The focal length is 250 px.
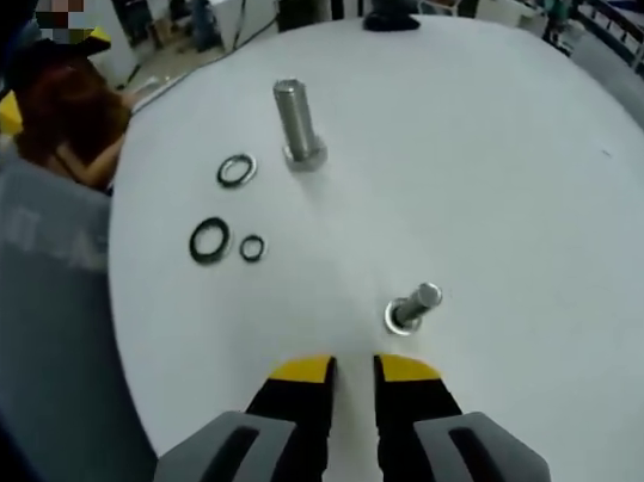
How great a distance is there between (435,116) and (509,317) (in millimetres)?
182

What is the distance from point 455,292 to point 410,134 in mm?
133

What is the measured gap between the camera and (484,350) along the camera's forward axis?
113 millimetres

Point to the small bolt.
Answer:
(412, 308)

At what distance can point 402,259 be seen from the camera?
14.4cm

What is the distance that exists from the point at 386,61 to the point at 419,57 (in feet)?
0.178

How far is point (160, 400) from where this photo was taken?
122 mm

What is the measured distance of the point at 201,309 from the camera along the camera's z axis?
0.480ft

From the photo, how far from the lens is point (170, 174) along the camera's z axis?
20.6cm

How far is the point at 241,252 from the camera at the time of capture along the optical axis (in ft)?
0.524

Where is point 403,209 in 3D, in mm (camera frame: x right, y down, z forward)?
(53, -21, 158)

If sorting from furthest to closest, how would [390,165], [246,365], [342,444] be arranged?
[390,165], [246,365], [342,444]

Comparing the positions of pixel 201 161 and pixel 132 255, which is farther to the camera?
pixel 201 161

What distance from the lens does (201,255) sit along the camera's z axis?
0.528 feet

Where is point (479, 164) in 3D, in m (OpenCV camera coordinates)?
(0.125, -0.063, 0.168)

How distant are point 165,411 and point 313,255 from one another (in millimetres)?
152

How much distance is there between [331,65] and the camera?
0.842 ft

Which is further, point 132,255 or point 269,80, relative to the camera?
point 269,80
